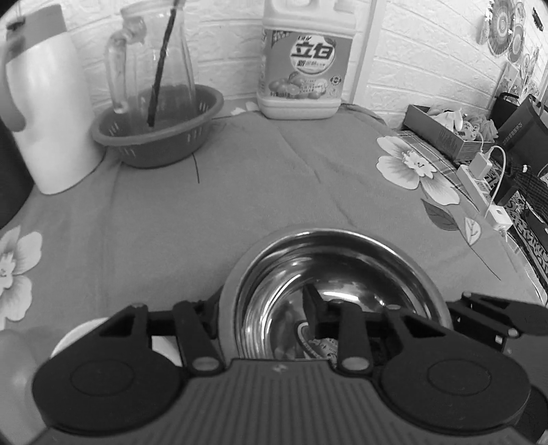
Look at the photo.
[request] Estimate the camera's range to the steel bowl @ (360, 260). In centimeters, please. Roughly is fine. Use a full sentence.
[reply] The image puts the steel bowl @ (360, 260) at a depth of 17 cm.
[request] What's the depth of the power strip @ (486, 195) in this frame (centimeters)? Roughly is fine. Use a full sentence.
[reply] In this image, the depth of the power strip @ (486, 195) is roughly 44 cm.
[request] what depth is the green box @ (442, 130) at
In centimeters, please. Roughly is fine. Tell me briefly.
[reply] The depth at the green box @ (442, 130) is 55 cm.
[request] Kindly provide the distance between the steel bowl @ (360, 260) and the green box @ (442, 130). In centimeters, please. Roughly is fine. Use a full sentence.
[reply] The actual distance between the steel bowl @ (360, 260) and the green box @ (442, 130) is close to 60 cm.
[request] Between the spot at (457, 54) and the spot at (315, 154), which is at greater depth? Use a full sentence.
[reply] For the spot at (457, 54) versus the spot at (315, 154), the deeper object is the spot at (457, 54).
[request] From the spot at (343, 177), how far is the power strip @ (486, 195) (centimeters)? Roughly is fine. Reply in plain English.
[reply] Straight-line distance, the spot at (343, 177) to the power strip @ (486, 195): 41 cm.
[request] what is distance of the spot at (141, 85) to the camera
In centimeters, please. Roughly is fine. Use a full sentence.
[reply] The estimated depth of the spot at (141, 85) from the camera is 24 cm.
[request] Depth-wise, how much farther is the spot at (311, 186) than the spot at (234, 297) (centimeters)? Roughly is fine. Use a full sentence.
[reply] The depth gap between the spot at (234, 297) and the farther spot at (311, 186) is 17 cm.
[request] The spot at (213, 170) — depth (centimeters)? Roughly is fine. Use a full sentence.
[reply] The spot at (213, 170) appears at a camera distance of 30 cm.
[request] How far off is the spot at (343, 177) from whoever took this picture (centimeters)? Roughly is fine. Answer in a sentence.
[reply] The distance between the camera and the spot at (343, 177) comes out to 31 cm.
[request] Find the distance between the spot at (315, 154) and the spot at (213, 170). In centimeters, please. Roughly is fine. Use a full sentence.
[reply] Going straight from the spot at (315, 154) to the spot at (213, 170) covers 14 cm.
